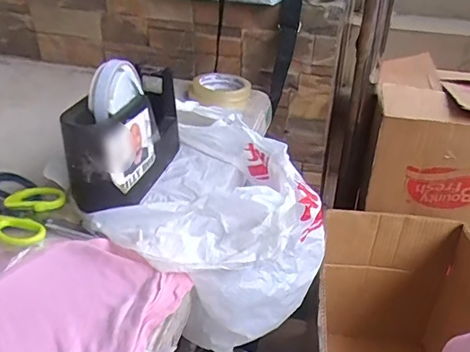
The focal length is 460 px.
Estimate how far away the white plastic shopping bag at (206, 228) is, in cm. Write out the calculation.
Edges: (95, 212), (260, 337)
Real span ≈ 23.7 cm
Span in the image = √((260 − 95)² + (337 − 212)²) = 207 px
Depth = focal length × real span ÷ span in the image = 460 × 23.7 ÷ 207 = 52.7 cm
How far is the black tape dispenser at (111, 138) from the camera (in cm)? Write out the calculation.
Edges: (136, 65), (136, 205)
Real span ≈ 15.1 cm
Span in the image = 205 − 65 = 140 px
Depth = focal length × real span ÷ span in the image = 460 × 15.1 ÷ 140 = 49.6 cm
